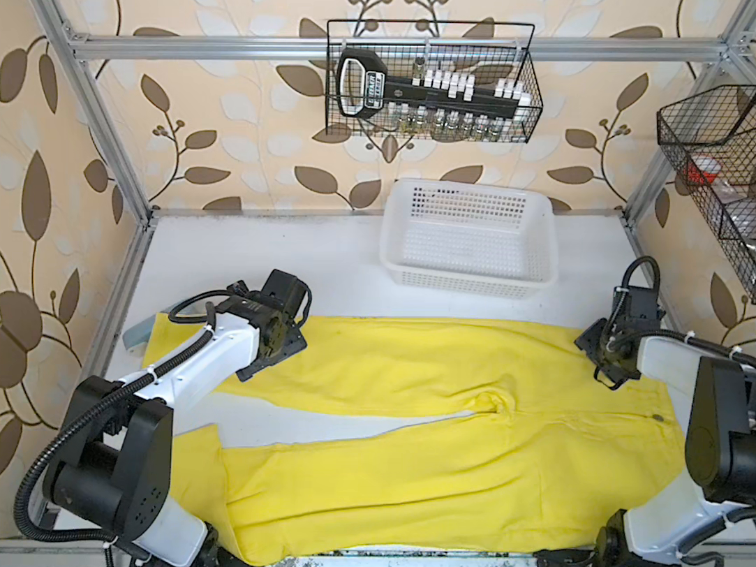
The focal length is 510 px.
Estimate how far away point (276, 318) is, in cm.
67.1
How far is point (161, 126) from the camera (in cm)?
108.6
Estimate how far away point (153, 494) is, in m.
0.469
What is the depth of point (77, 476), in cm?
46.0
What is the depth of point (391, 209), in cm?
110.7
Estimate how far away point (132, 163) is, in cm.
116.2
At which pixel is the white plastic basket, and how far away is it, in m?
(454, 237), 1.182 m
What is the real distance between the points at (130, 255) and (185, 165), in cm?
25.6
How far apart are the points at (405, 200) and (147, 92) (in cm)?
58.3
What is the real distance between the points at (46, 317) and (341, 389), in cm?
53.9
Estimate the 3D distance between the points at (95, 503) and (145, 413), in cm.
8.9
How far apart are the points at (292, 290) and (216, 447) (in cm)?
33.0
